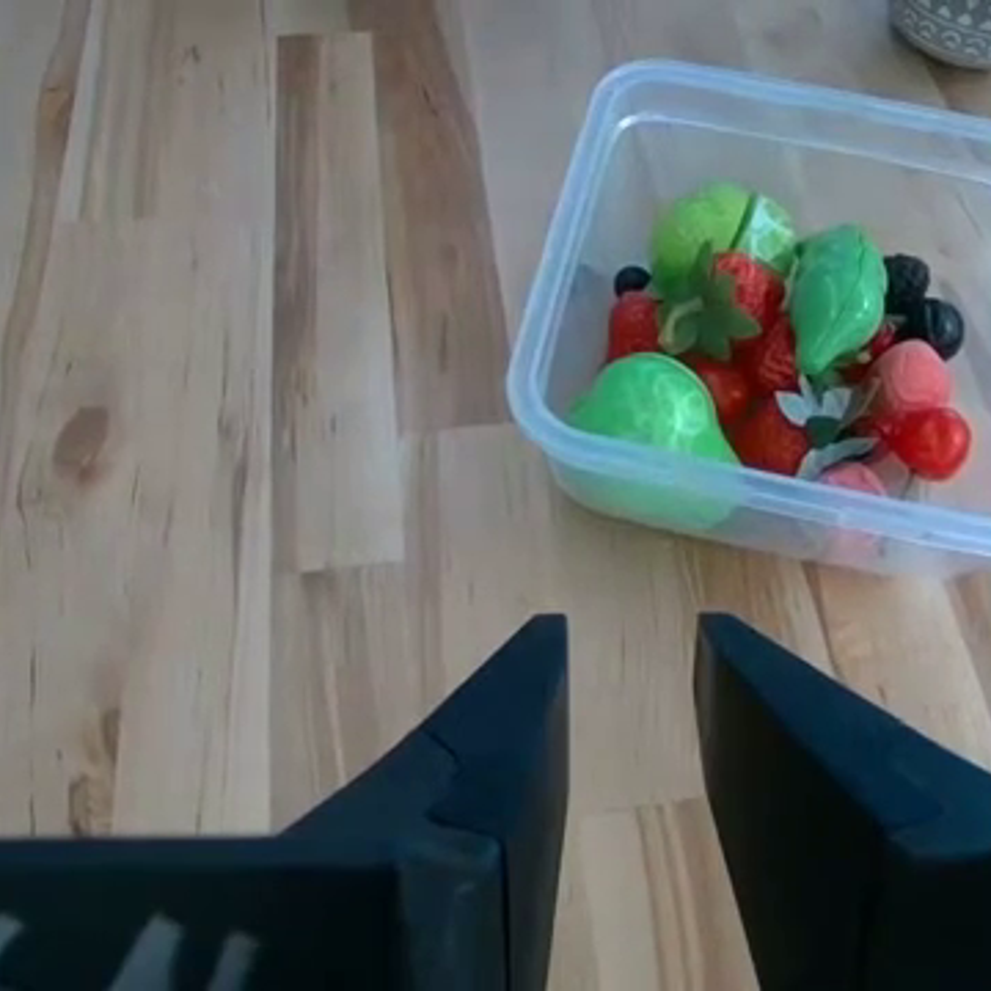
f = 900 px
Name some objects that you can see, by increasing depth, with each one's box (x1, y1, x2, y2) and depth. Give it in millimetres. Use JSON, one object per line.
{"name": "green wrapped candy", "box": [564, 352, 738, 531], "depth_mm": 278}
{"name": "green wrapped candy", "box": [787, 226, 886, 377], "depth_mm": 292}
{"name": "red strawberry", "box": [735, 314, 798, 394], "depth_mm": 297}
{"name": "red strawberry", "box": [713, 251, 785, 328], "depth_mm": 297}
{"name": "red strawberry", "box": [729, 396, 809, 476], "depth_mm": 300}
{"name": "red strawberry", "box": [685, 355, 754, 432], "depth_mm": 303}
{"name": "pink gummy candy", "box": [870, 339, 952, 416], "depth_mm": 308}
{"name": "green wrapped candy", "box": [652, 182, 796, 289], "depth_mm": 315}
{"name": "red strawberry", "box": [606, 292, 661, 363], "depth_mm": 317}
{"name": "blackberry", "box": [897, 297, 966, 361], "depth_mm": 325}
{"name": "blackberry", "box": [884, 253, 930, 314], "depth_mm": 331}

